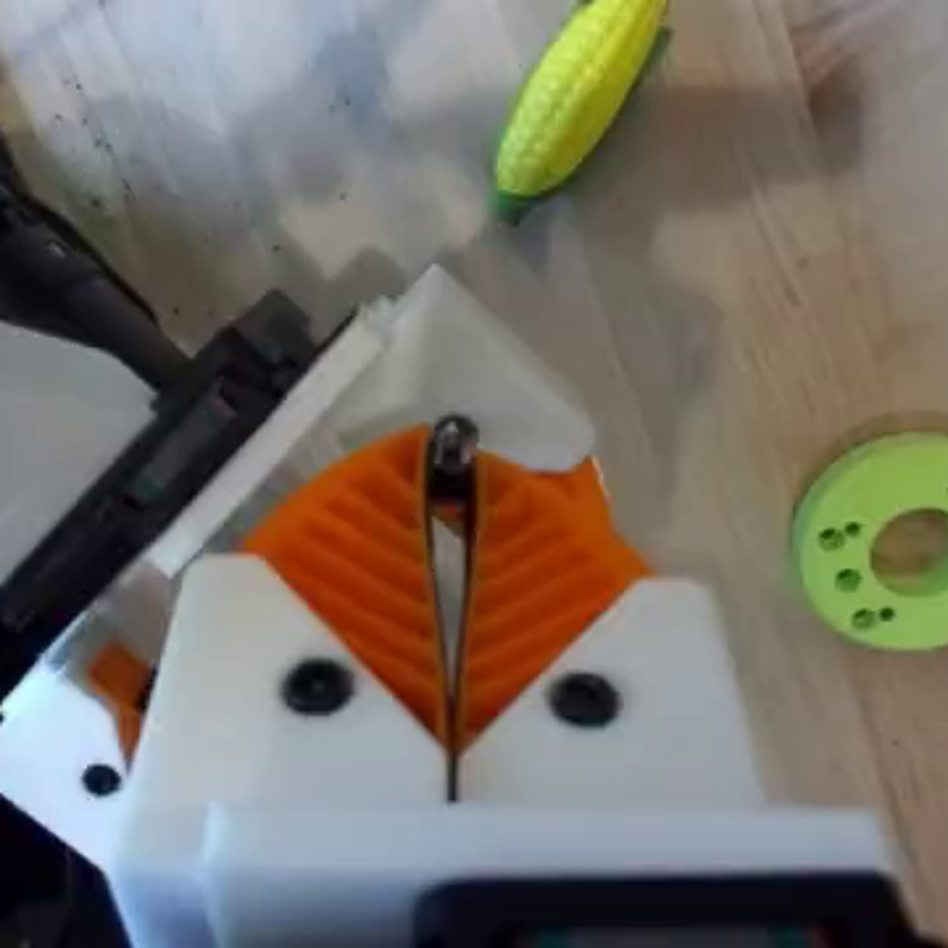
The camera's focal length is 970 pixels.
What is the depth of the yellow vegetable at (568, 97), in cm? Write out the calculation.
Physical span ≈ 3.3 cm
Opposite edges: (529, 71), (610, 125)
Span in the image = √((610 - 529)² + (125 - 71)²) = 97 px
Distance = focal length × physical span / span in the image = 970 × 3.3 / 97 = 33.0 cm
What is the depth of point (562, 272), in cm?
37.2
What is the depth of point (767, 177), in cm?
35.5
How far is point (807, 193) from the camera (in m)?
0.355
